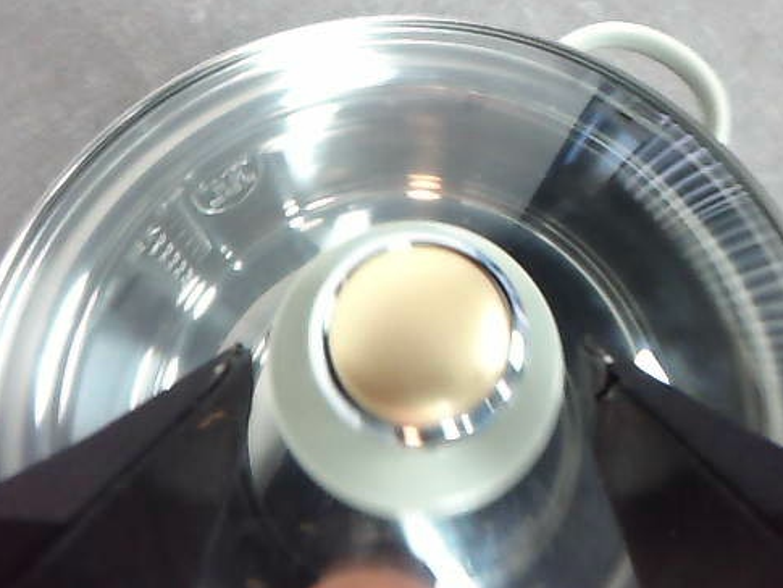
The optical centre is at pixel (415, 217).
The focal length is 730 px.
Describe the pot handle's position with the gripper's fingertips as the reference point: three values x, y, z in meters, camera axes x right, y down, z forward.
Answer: (0.074, -0.094, 0.139)
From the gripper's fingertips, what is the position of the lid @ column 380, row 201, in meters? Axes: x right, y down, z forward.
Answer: (-0.014, -0.033, 0.159)
